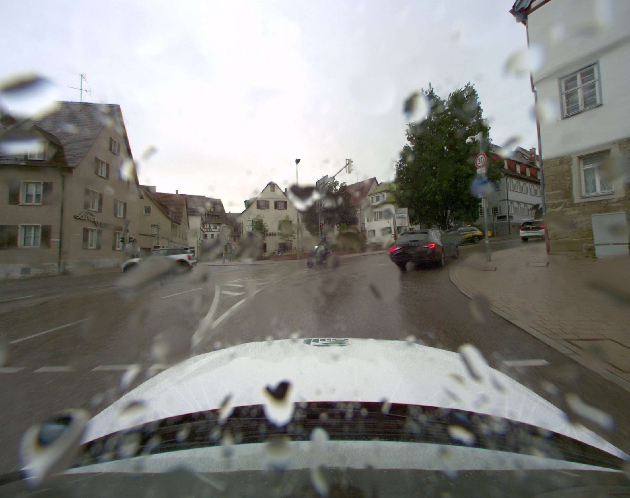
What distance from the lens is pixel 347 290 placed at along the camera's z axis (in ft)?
23.8

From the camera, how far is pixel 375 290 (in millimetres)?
7196

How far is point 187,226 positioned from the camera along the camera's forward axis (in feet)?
184

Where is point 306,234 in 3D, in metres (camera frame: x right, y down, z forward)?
(-1.23, -2.11, 41.08)

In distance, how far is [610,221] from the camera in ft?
28.0

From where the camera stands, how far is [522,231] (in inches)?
764

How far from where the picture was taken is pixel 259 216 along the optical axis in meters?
39.8

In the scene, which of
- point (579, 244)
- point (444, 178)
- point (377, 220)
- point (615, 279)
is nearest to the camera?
point (615, 279)

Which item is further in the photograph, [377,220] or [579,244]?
[377,220]

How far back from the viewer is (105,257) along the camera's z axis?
25.7m

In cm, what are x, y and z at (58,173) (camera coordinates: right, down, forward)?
(-1924, -563, 2100)

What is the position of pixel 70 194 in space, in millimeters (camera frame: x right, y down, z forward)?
(-18382, -4082, 21112)

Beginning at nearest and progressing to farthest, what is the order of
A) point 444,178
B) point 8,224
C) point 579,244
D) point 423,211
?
point 579,244
point 8,224
point 444,178
point 423,211

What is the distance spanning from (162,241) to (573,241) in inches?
1673

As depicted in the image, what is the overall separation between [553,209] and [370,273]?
7446 mm

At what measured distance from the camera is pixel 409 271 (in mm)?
9919

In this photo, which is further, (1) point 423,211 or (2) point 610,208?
(1) point 423,211

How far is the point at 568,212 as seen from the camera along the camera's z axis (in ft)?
32.4

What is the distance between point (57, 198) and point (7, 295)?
15667 mm

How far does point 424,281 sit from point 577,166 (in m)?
7.62

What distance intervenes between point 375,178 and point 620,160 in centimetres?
5690

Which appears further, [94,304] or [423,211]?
[423,211]

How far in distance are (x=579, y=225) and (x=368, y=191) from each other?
5412 centimetres
